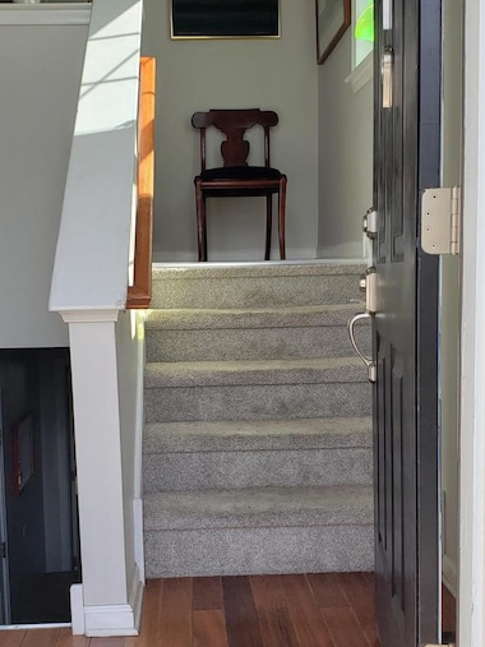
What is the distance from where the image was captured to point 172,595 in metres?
2.58

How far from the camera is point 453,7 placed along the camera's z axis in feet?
5.34

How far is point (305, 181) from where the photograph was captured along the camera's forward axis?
5.76 metres

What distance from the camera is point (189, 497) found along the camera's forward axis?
9.38ft

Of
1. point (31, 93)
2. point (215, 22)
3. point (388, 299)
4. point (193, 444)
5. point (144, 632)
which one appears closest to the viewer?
point (388, 299)

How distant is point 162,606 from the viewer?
2491mm

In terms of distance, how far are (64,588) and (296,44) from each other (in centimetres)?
465

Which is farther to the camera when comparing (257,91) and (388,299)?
(257,91)

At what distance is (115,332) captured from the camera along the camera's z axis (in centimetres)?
228

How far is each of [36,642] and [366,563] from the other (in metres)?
1.09

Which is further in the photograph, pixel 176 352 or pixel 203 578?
pixel 176 352

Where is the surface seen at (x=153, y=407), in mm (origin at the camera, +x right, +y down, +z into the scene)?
(-341, 324, 3164)

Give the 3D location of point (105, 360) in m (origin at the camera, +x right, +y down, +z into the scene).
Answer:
(-0.37, 0.10, 2.25)

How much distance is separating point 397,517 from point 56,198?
2.52 metres

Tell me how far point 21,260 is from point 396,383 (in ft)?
8.05

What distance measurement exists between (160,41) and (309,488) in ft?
12.2

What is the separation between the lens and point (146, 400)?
3153mm

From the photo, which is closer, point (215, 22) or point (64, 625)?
point (64, 625)

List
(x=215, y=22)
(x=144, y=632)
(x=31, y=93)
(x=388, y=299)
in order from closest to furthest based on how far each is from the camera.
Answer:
(x=388, y=299) → (x=144, y=632) → (x=31, y=93) → (x=215, y=22)

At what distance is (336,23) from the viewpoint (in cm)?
478

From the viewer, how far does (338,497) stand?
9.32 ft

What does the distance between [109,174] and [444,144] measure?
4.23 feet

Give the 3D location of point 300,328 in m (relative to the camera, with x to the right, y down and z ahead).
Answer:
(0.24, 0.02, 3.48)
